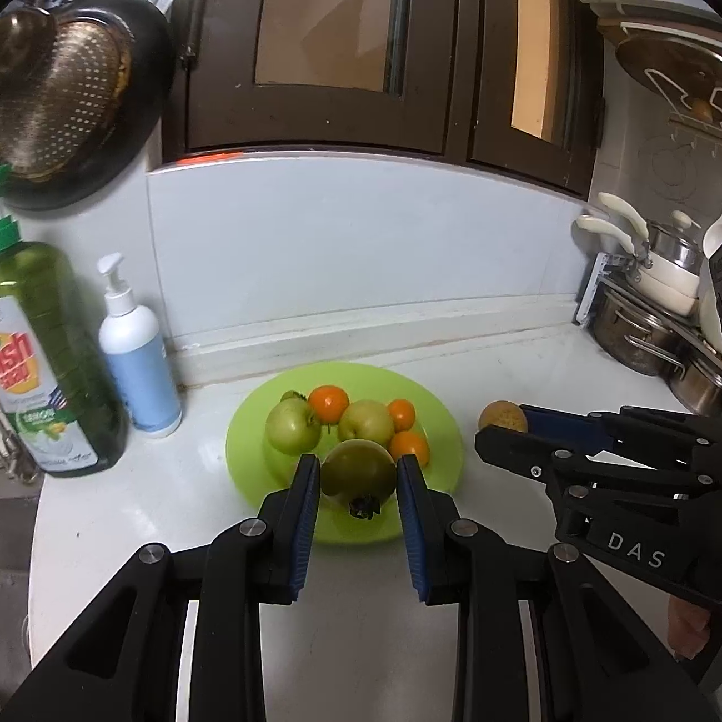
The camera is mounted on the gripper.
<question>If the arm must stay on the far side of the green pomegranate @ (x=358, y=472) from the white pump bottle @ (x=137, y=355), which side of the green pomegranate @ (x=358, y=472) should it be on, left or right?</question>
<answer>Right.</answer>
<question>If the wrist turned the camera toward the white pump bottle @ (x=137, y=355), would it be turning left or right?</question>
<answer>Left.</answer>
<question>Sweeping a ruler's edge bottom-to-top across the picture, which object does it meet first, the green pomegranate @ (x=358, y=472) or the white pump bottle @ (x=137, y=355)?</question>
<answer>The green pomegranate.</answer>
